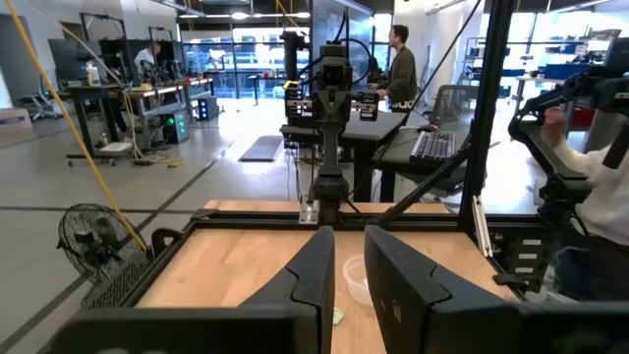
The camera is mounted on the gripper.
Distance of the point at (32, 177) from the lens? Close to 11.9 feet.
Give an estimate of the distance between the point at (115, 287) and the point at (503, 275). Around 3.7 feet.
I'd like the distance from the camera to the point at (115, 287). Roughly 3.4 feet.
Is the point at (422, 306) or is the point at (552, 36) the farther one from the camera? The point at (552, 36) is the more distant one.
